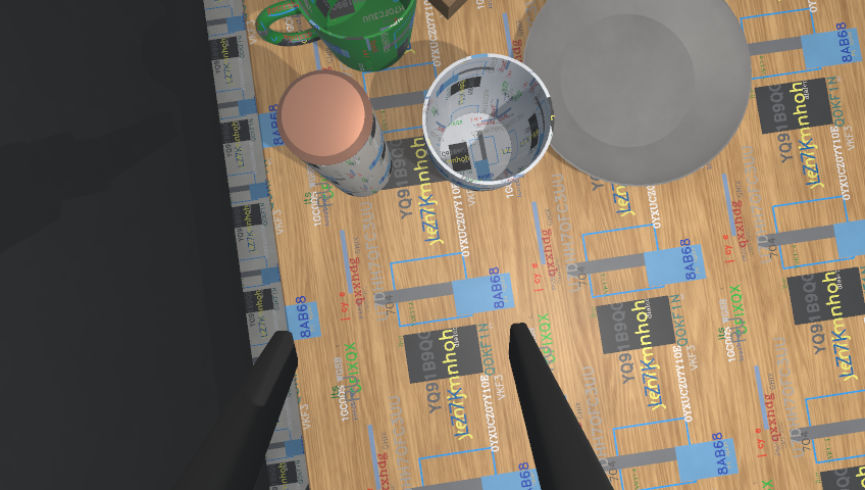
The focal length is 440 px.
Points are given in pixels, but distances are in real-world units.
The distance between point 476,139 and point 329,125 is 15.9 centimetres.
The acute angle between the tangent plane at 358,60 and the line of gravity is 7°.
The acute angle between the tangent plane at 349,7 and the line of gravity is 90°.
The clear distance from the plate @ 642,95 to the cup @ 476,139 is 1.3 centimetres.
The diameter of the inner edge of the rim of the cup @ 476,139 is 8.2 centimetres.
